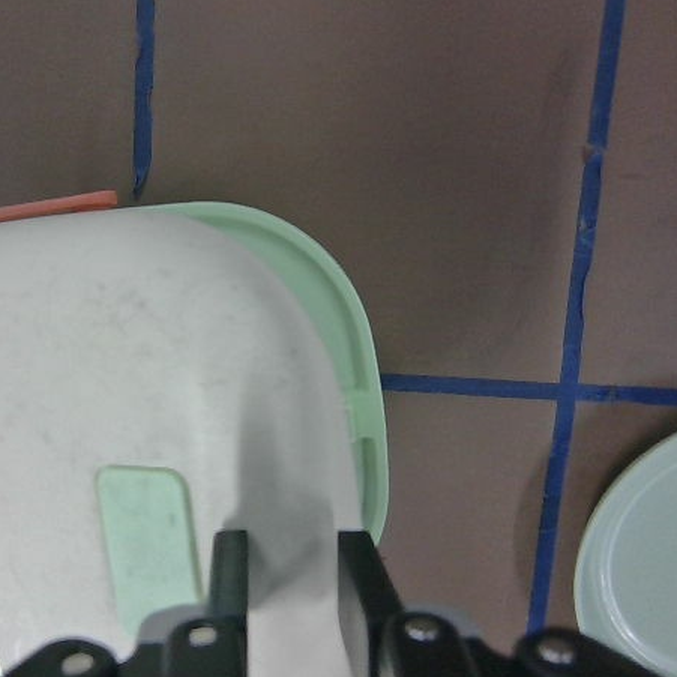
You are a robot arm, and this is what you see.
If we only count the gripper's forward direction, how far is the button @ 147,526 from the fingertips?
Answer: 1.3cm
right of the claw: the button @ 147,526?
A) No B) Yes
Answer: A
